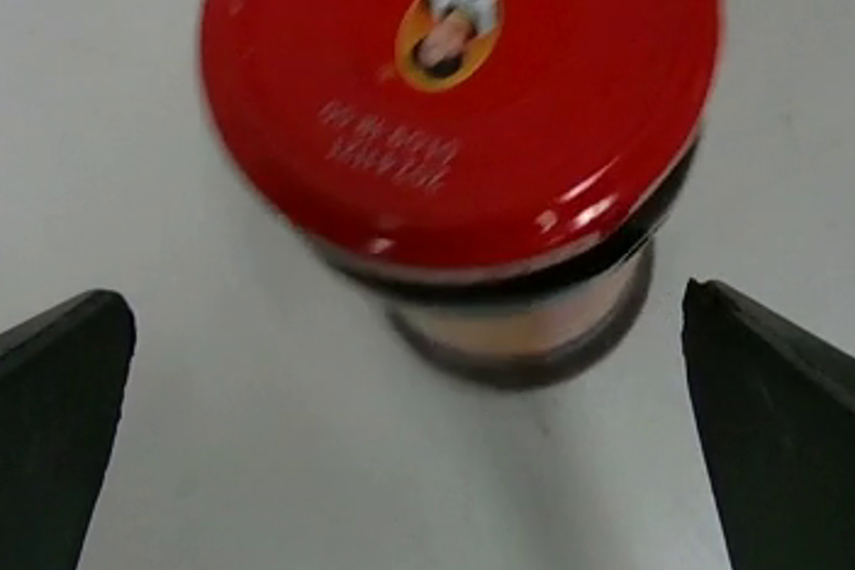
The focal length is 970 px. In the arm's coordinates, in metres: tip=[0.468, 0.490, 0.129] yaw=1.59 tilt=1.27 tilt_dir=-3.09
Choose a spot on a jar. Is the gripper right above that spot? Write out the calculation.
Jar: pixel (459, 69)
Going straight down, the gripper lands at: (404, 307)
Error right in the picture ≈ 0.012 m
Error up in the picture ≈ 0.018 m
Picture right, in the arm's axes = (cos(yaw), sin(yaw)) = (cos(1.59), sin(1.59)) = (-0.019, 1.000)
Picture up, in the arm's axes = (-sin(yaw), cos(yaw)) = (-1.000, -0.019)
Move = error right · picture right + error up · picture up = 0.012 · (-0.019, 1.000) + 0.018 · (-1.000, -0.019) = (-0.018, 0.012) m
New position = tip + move = (0.468, 0.490) + (-0.018, 0.012) = (0.450, 0.502) m
Distance to move = √((-0.018)² + 0.012²) = 0.022 m
Lined up (within 0.02 m)? 0.022 ≥ 0.02, so no
